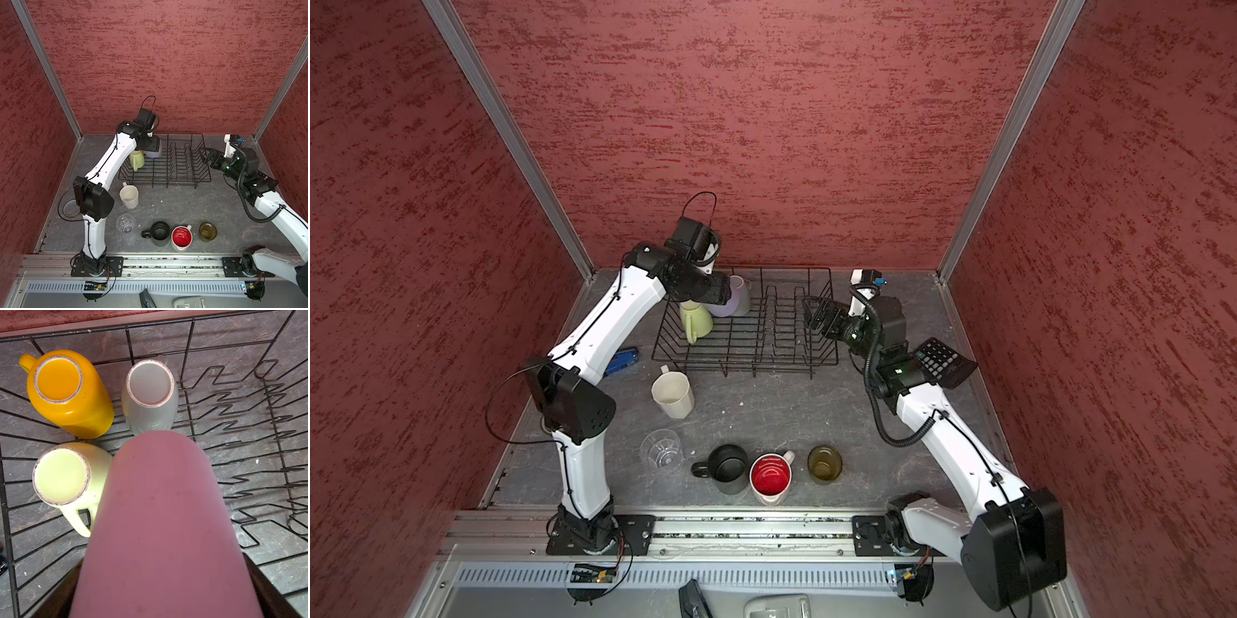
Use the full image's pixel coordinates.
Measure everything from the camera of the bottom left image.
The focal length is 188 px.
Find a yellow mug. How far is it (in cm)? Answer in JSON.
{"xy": [70, 402], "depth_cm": 20.2}
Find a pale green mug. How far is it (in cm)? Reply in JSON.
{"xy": [68, 478], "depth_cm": 19.1}
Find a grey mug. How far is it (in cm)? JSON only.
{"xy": [151, 402], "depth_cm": 20.4}
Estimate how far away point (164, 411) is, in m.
0.215
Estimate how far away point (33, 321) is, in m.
0.336
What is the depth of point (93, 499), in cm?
21.4
